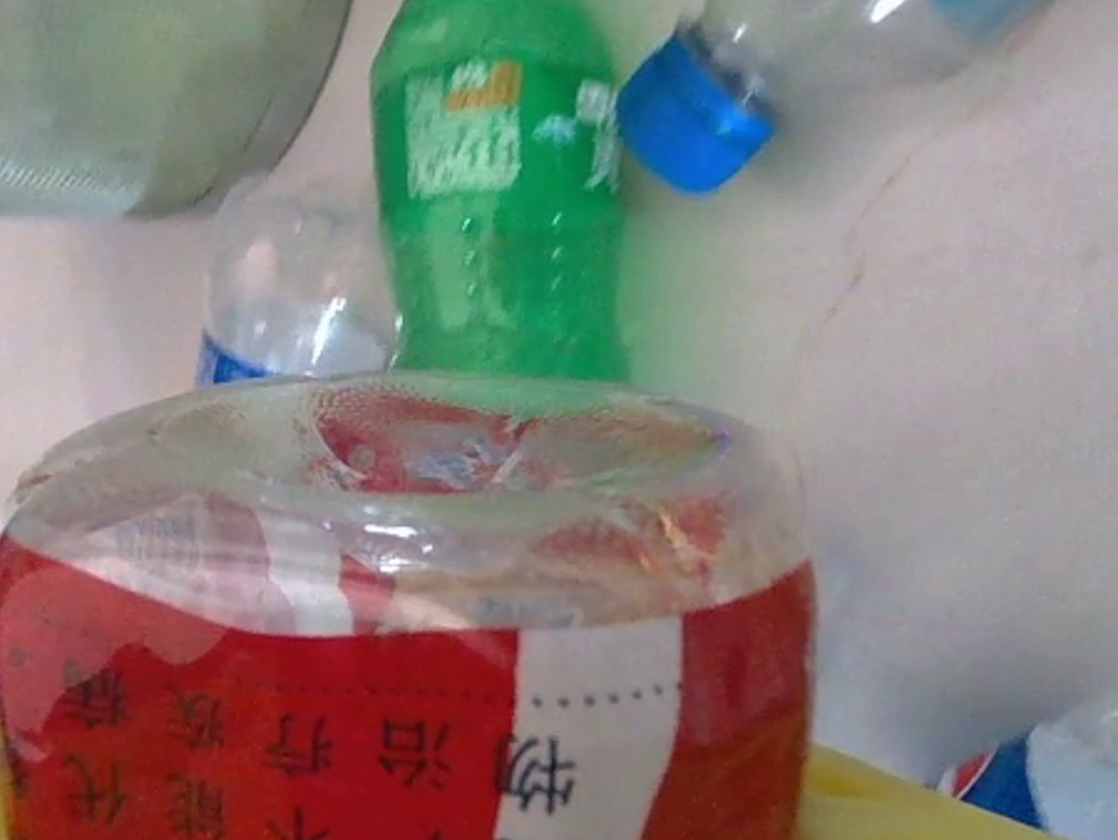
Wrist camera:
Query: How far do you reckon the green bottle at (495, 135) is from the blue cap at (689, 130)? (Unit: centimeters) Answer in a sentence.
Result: They're about 4.2cm apart.
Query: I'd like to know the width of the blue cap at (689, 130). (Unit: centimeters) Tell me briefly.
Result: Best guess: 2.9cm.
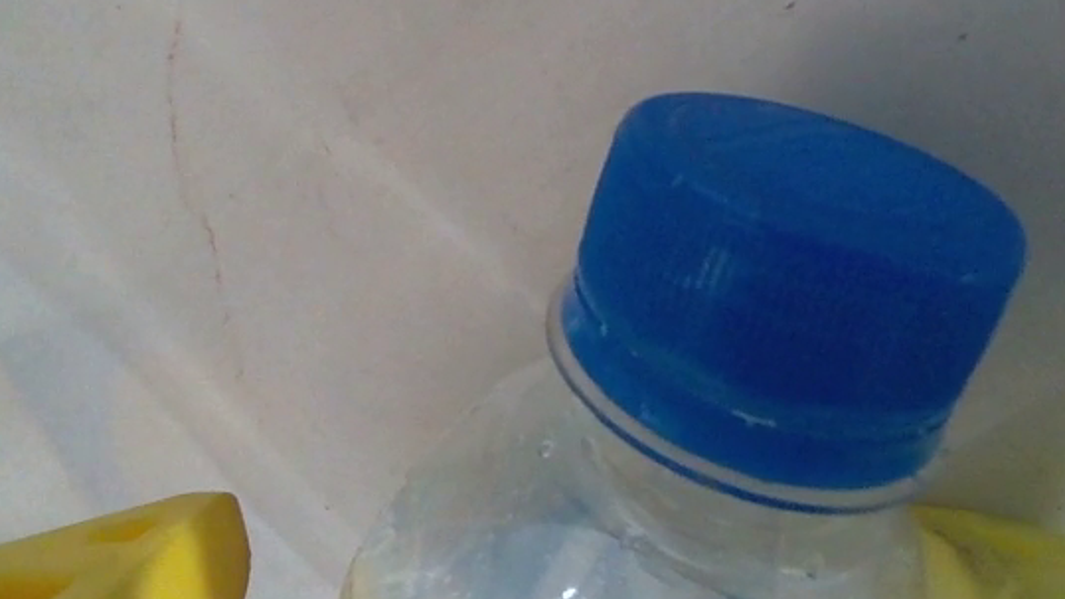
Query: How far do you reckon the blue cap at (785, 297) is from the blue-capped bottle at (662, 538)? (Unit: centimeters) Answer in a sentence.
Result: They're about 3.0cm apart.
